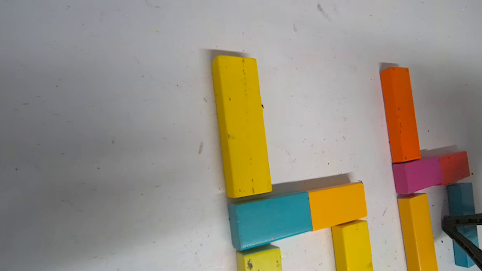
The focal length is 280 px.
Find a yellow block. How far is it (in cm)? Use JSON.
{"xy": [235, 72], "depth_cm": 18.8}
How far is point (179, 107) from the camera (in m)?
0.182
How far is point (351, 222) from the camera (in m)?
0.235
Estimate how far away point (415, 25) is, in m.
0.319
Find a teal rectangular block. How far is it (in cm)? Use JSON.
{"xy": [265, 221], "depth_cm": 19.1}
